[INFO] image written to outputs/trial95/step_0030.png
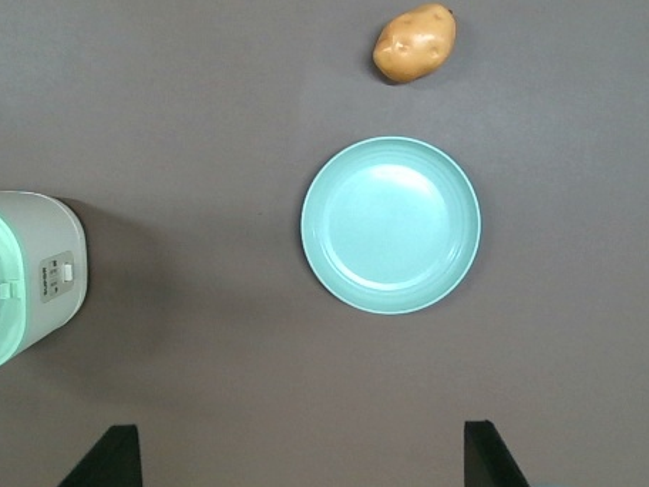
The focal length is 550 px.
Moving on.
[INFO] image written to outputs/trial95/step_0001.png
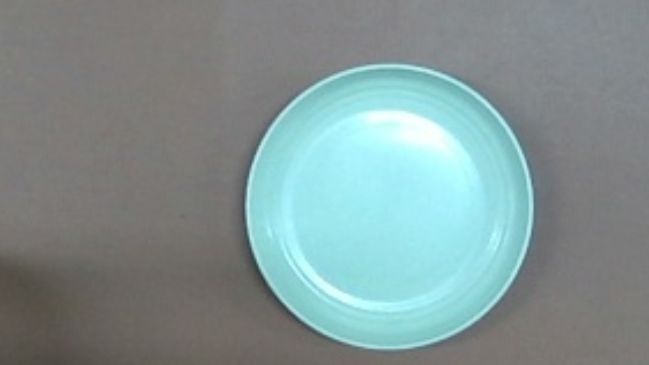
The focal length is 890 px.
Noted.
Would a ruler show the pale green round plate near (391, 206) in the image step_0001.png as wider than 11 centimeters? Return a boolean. true
